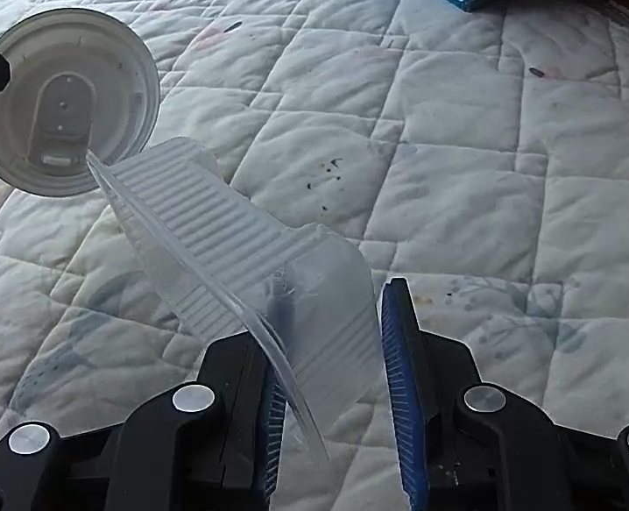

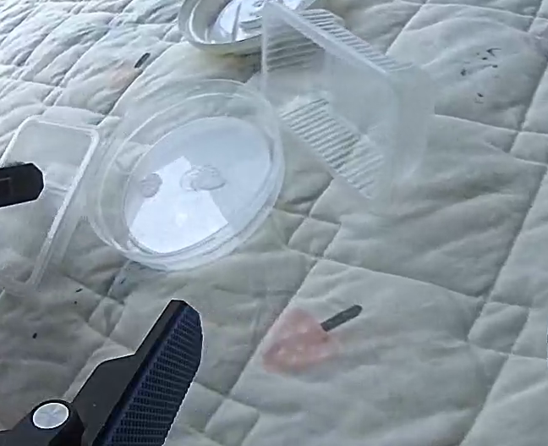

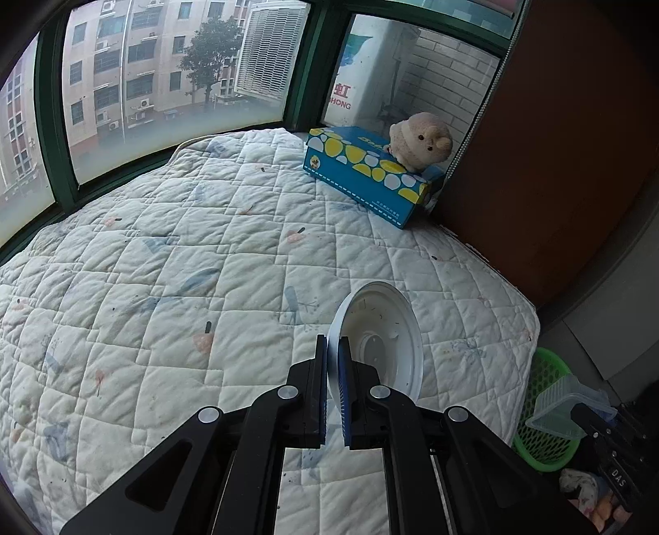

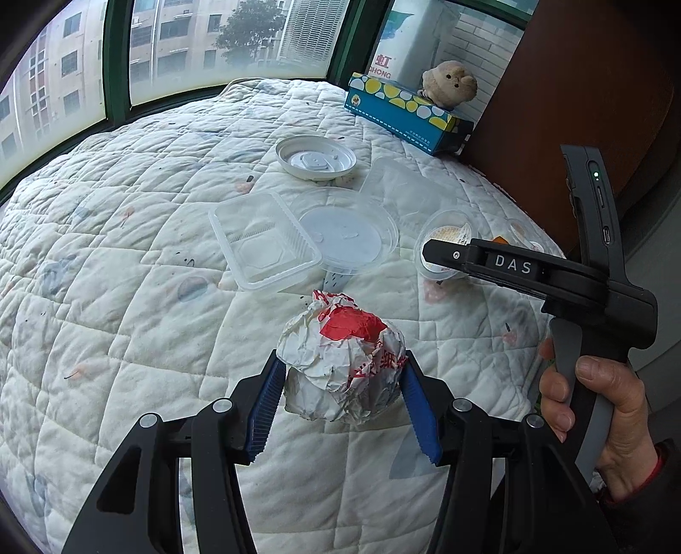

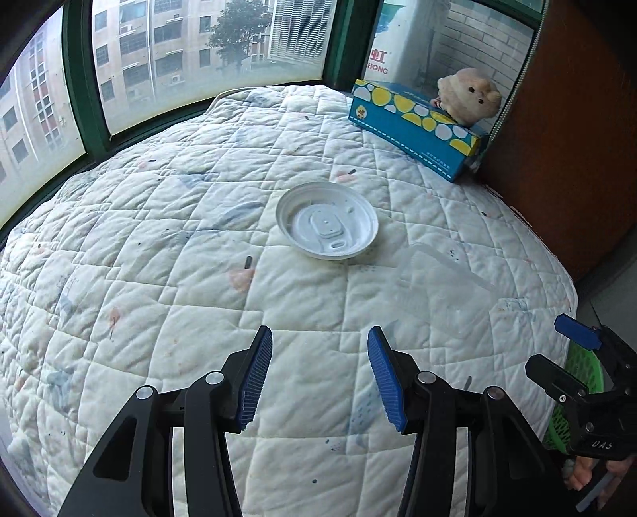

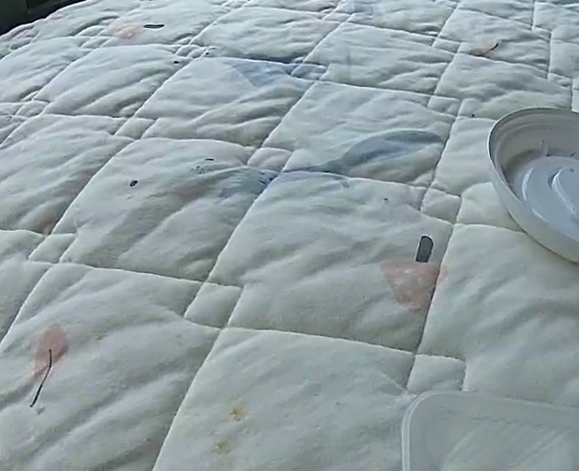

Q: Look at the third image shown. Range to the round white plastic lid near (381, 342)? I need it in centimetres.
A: 14.8 centimetres
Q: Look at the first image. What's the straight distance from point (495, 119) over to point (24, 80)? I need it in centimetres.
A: 24.2 centimetres
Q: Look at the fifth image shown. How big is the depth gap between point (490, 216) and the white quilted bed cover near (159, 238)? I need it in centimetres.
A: 9.3 centimetres
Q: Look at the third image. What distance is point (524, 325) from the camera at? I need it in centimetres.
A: 32.6 centimetres
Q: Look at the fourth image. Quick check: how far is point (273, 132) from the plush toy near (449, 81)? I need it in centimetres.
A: 29.4 centimetres
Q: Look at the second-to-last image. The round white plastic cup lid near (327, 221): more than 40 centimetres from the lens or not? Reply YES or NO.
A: NO
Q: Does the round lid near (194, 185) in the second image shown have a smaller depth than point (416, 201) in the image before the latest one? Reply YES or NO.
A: YES
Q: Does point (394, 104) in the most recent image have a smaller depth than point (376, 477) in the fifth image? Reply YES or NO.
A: NO
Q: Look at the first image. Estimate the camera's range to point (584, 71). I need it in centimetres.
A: 27.7 centimetres
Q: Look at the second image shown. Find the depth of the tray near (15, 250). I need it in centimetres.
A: 25.7 centimetres
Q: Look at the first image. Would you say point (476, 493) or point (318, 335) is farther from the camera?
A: Point (318, 335)
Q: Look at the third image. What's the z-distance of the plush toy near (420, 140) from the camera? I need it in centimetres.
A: 29.8 centimetres
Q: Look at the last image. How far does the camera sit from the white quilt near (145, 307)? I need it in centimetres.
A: 17.6 centimetres
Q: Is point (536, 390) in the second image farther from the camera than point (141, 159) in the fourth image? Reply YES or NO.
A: NO
